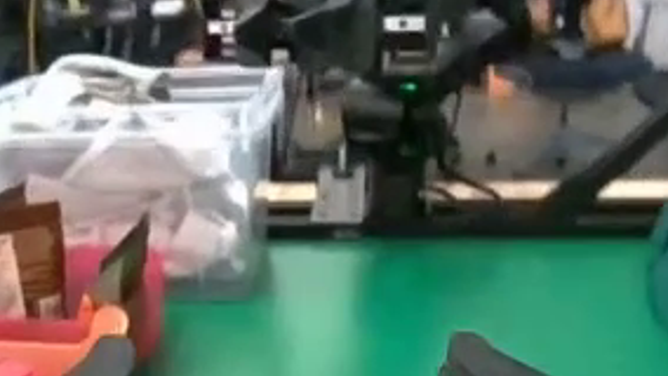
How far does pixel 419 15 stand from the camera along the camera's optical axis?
56.3 cm

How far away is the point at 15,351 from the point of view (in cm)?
46.9

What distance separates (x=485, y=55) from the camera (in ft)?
2.796

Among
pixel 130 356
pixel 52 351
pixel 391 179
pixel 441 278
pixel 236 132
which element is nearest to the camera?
pixel 130 356

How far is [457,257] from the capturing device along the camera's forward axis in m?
0.764

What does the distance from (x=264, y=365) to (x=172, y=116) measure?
0.230 meters

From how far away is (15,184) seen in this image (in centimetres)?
63.6

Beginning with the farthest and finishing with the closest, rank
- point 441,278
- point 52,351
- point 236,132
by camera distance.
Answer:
point 441,278
point 236,132
point 52,351

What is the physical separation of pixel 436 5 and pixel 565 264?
1.002 feet

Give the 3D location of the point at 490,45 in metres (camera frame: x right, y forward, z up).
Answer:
(0.160, 0.850, 0.148)

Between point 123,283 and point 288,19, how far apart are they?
232mm

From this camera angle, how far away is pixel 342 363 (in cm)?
56.3

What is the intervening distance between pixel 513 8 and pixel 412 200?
258 millimetres

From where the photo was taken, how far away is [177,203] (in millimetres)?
651

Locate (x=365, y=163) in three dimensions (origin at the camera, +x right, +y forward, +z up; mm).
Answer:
(30, 815, 25)

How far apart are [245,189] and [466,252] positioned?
24.5 cm

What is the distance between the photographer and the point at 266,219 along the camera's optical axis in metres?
0.798

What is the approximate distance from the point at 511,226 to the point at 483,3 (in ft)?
0.795

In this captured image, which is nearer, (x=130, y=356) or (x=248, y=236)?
(x=130, y=356)

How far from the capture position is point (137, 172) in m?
0.637

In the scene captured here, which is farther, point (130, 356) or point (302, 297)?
point (302, 297)

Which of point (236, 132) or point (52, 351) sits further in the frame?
point (236, 132)

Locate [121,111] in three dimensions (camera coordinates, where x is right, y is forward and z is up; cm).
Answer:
(-18.3, 64.1, 6.6)
